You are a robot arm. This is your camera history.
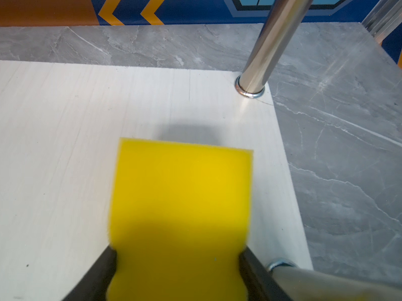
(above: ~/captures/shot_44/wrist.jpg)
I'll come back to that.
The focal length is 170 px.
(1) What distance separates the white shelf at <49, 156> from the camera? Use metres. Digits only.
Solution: 0.124
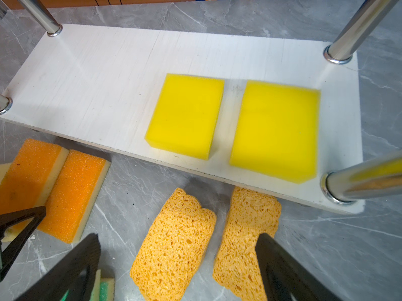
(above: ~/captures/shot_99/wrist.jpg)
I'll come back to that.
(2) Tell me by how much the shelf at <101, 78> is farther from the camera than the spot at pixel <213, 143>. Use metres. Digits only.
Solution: 0.040
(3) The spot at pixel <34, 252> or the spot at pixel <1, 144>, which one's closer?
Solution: spot at pixel <34, 252>
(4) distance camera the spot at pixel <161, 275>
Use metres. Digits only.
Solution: 0.186
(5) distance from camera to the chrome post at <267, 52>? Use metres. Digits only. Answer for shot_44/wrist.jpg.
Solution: 0.141
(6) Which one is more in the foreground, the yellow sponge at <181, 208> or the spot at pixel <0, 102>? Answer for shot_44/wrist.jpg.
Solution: yellow sponge at <181, 208>
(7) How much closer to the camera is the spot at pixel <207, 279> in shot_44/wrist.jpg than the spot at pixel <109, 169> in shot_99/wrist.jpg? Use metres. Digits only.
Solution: 0.182
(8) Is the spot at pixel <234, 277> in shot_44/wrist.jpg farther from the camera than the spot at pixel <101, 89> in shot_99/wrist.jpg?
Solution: no
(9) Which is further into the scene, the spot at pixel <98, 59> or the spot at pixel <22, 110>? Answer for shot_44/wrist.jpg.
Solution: spot at pixel <98, 59>
